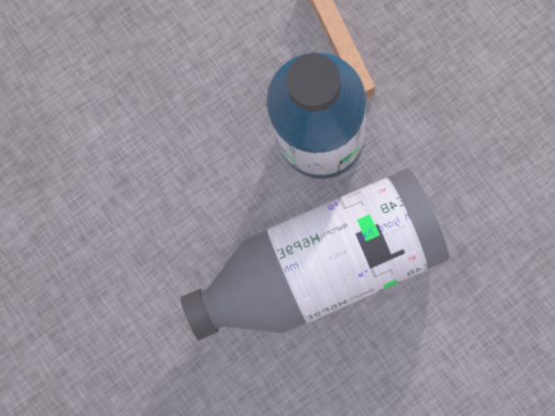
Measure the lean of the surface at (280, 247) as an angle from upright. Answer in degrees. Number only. 63
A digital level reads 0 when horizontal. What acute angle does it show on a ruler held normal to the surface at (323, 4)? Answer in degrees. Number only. 90
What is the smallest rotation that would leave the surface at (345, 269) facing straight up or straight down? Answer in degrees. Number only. 26
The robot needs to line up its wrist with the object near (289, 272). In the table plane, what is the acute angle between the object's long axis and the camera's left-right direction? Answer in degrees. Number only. 23
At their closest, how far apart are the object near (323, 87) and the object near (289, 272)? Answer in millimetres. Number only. 20
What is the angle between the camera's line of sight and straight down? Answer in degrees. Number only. 10
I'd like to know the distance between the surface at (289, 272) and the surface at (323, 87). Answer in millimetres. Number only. 121
